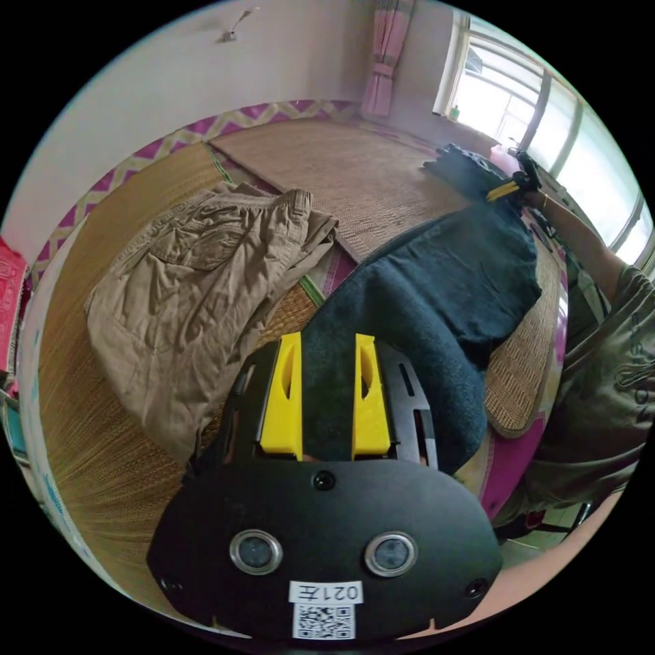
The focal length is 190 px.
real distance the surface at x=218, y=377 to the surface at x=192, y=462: 102 mm
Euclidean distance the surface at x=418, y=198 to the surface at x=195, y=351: 605 mm
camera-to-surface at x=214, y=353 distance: 170 mm
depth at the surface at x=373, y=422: 69 mm
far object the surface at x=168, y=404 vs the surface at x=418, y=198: the surface at x=418, y=198
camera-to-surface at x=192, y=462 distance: 145 mm
